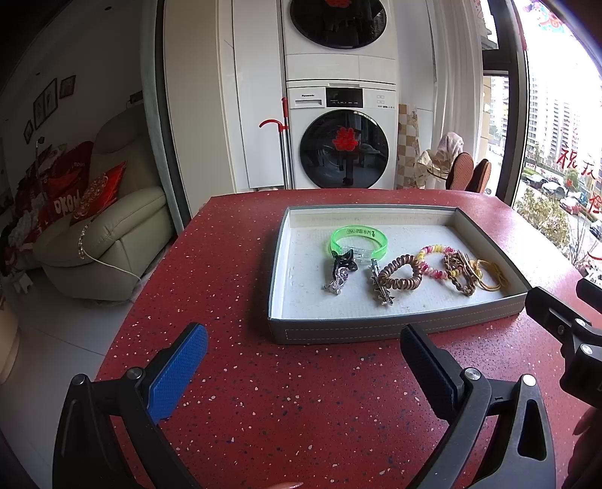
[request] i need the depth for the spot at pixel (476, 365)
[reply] 151 millimetres
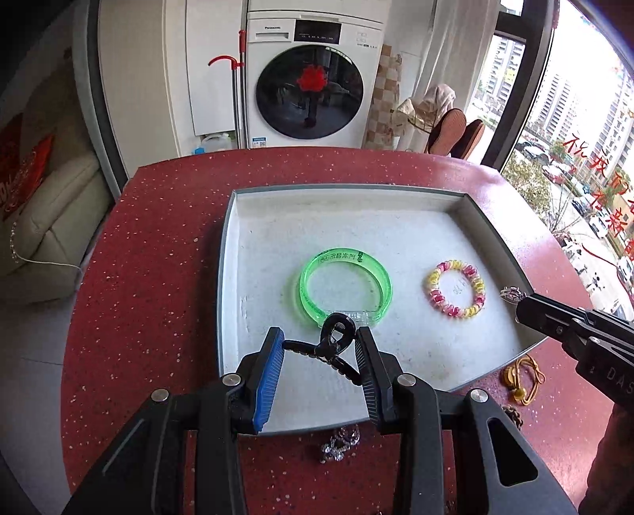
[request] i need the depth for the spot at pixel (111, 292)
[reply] 180 millimetres
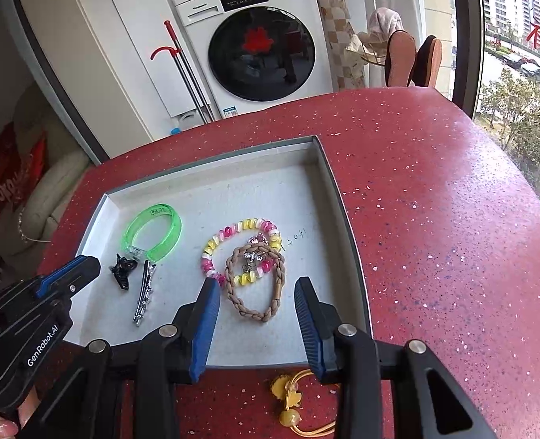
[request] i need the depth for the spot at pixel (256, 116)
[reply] 375 millimetres
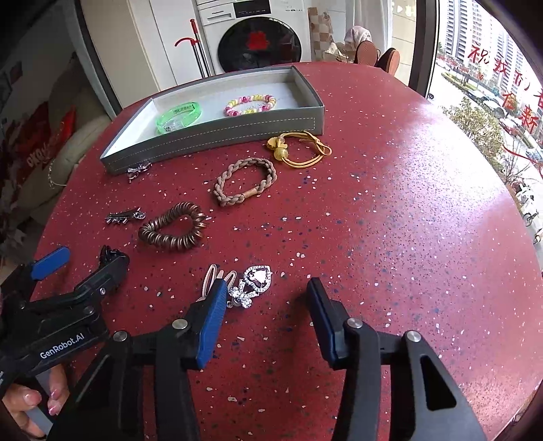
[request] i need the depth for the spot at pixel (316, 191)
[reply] 170 millimetres
